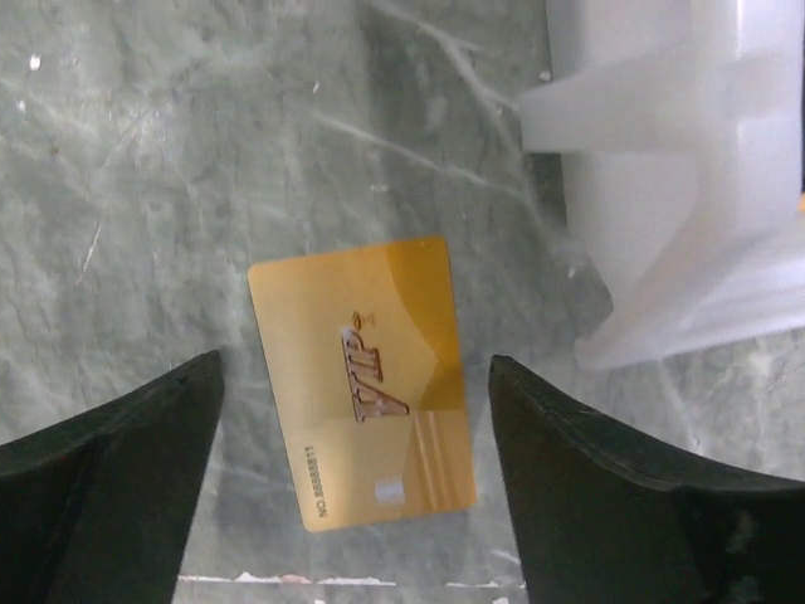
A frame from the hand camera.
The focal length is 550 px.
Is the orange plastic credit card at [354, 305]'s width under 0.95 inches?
No

